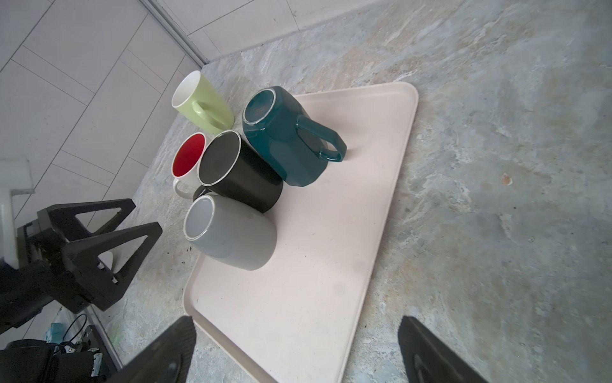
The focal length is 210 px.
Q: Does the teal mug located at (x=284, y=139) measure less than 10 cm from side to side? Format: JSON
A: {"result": true}
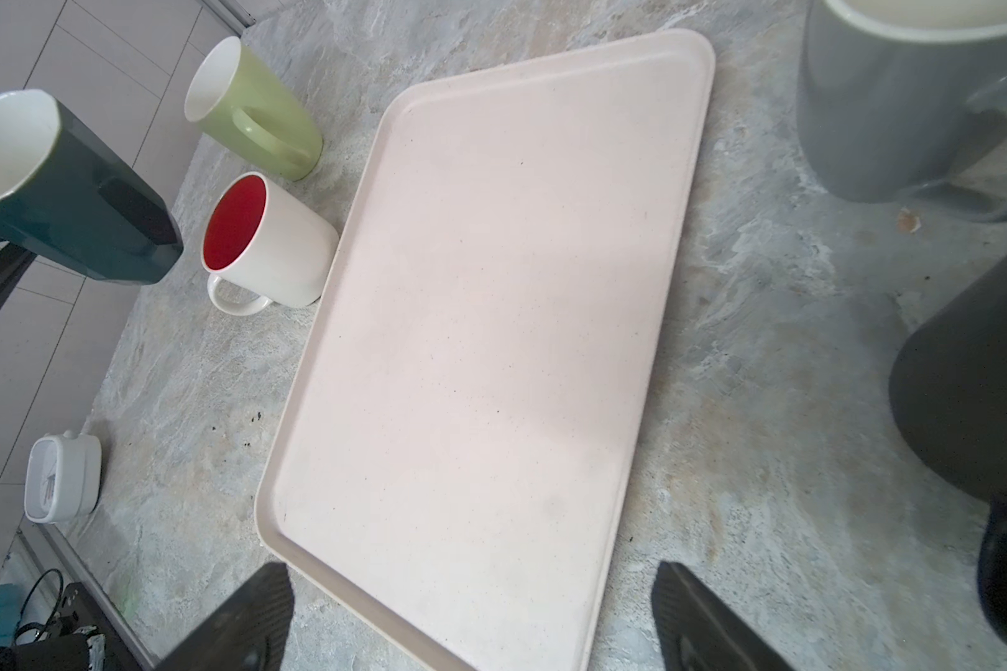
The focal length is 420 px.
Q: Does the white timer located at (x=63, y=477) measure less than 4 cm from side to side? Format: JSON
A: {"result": false}
